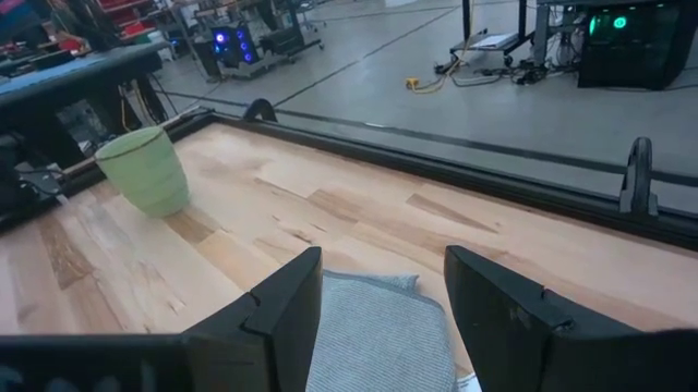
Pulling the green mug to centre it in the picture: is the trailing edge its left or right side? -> left
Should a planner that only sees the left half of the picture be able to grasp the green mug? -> yes
